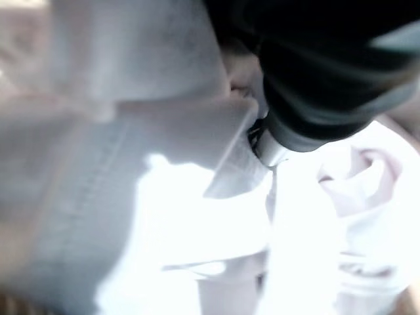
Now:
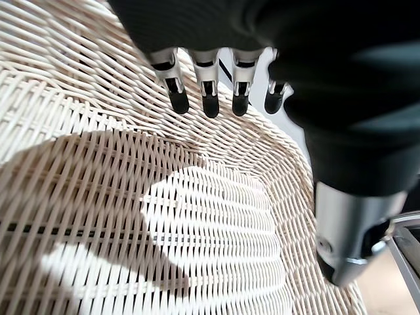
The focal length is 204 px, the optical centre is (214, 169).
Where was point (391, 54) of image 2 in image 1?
moved
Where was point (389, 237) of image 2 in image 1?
moved
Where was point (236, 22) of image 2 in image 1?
on the gripper
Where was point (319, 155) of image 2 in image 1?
on the gripper
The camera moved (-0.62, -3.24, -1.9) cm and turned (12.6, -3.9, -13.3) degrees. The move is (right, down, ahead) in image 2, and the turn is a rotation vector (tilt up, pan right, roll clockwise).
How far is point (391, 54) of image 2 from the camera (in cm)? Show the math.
In image 1: it moved, so can't triangulate
Depth by eye ≈ 4.2 cm
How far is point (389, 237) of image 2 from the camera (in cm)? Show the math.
In image 1: it moved, so can't triangulate
Depth by eye ≈ 7.0 cm
